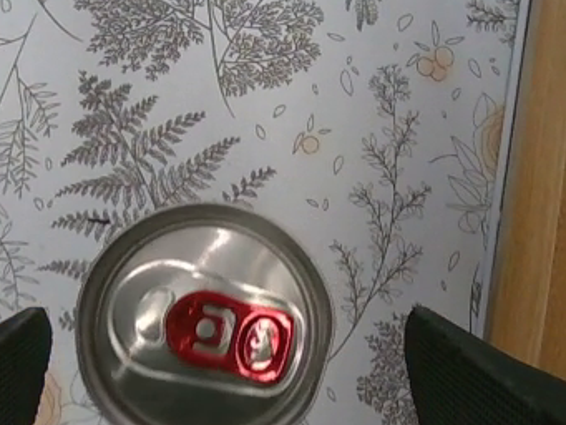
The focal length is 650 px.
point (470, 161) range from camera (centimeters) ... 28.5
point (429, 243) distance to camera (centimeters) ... 27.6
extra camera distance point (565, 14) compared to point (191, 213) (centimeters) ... 15.5
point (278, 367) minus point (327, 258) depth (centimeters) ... -14.1
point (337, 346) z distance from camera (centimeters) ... 26.4
